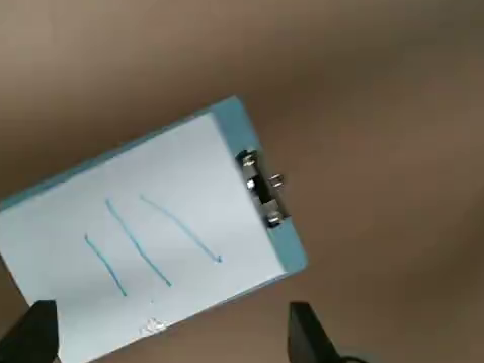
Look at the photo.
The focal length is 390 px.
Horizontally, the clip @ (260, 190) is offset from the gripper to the right.
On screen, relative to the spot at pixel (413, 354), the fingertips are higher.
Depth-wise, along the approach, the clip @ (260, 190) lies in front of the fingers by 31.2 centimetres.
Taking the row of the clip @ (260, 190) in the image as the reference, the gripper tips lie below it.
